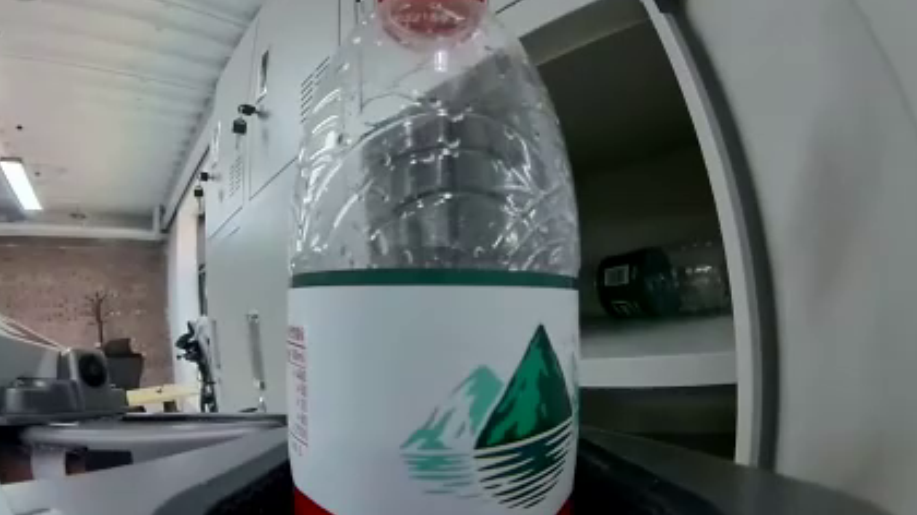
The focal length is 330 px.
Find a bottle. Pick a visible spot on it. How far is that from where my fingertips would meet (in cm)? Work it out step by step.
Where the fingertips would meet: at (415, 415), depth ~ 10.7 cm
Bottle: at (437, 234), depth ~ 5.9 cm
Forward = object depth - fingertip depth = 5.9 - 10.7 = -4.8 cm
Right of the fingertips ~ 0.7 cm
Down from the fingertips ~ -5.8 cm
Total distance = sqrt(forward**2 + right**2 + down**2) = sqrt((-4.8)**2 + 0.7**2 + (-5.8)**2) = 7.6 cm
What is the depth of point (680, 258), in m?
0.342
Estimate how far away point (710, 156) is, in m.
0.121
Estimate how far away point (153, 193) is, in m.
3.339
